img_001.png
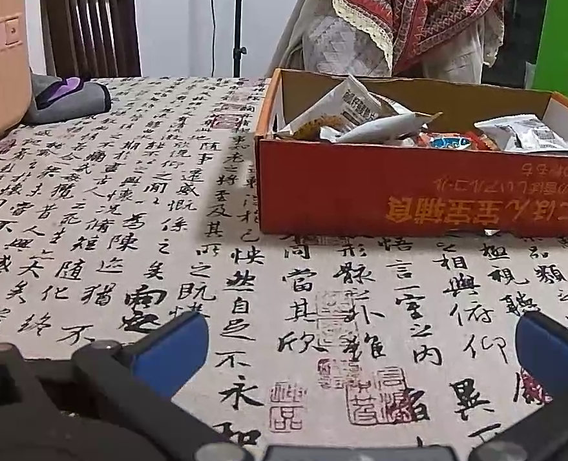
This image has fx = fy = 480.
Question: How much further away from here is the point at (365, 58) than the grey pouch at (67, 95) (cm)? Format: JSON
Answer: {"estimate_cm": 53.1}

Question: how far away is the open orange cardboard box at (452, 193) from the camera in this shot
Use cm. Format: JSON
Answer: {"estimate_cm": 31.6}

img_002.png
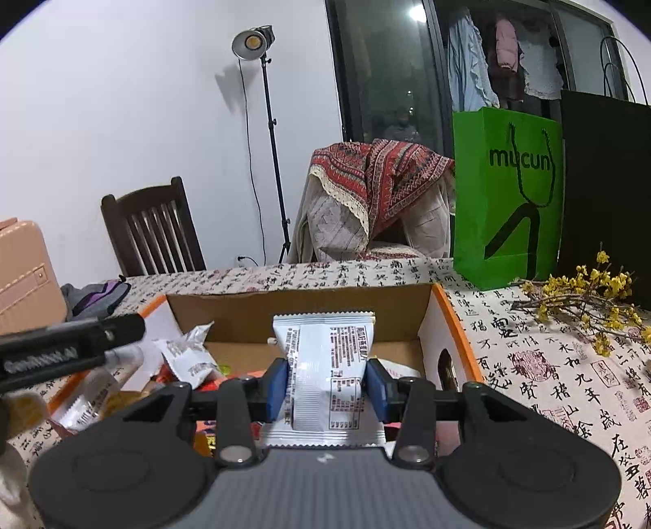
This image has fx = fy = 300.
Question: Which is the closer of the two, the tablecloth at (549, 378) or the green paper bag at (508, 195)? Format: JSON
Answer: {"estimate": "tablecloth"}

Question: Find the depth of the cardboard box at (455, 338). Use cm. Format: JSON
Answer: {"estimate_cm": 21.7}

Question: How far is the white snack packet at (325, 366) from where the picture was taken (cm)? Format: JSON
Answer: {"estimate_cm": 13.9}

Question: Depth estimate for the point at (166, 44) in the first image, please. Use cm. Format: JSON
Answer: {"estimate_cm": 161.3}

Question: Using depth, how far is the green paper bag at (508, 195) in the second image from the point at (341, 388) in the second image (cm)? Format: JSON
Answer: {"estimate_cm": 38.1}

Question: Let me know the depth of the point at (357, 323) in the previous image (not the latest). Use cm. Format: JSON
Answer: {"estimate_cm": 26.0}

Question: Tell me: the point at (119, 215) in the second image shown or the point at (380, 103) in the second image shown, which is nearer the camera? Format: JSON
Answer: {"estimate": "point at (119, 215) in the second image shown"}

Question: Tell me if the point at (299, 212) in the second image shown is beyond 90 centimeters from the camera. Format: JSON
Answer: {"estimate": true}

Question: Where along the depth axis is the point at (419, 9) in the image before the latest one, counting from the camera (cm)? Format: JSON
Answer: {"estimate_cm": 109.7}

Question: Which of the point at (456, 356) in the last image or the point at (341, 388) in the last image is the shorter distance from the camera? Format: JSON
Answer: {"estimate": "point at (341, 388) in the last image"}

